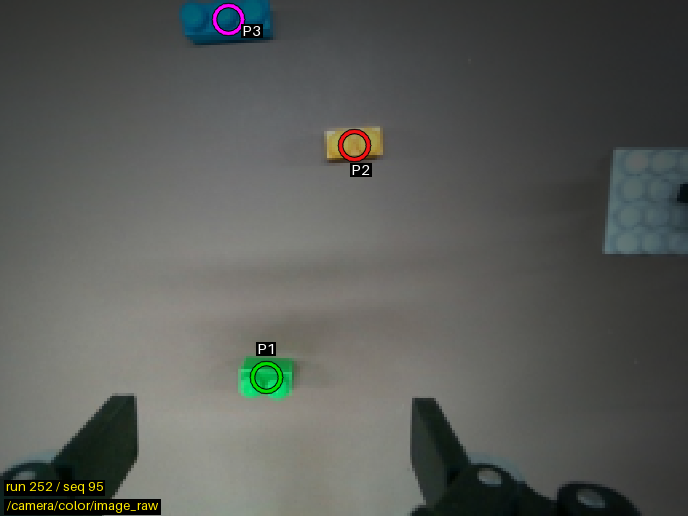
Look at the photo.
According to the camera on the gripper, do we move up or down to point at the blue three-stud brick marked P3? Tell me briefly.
Needs to go up.
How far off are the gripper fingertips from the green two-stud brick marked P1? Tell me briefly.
The green two-stud brick marked P1 is 424 millimeters away.
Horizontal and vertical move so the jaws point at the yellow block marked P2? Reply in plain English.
64 millimeters to the right and 127 millimeters up, then it's aligned.
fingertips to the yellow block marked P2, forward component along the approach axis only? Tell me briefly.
Looks like 368 millimeters.
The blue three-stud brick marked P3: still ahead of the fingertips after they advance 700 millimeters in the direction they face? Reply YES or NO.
NO
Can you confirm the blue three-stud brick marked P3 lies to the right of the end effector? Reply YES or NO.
NO
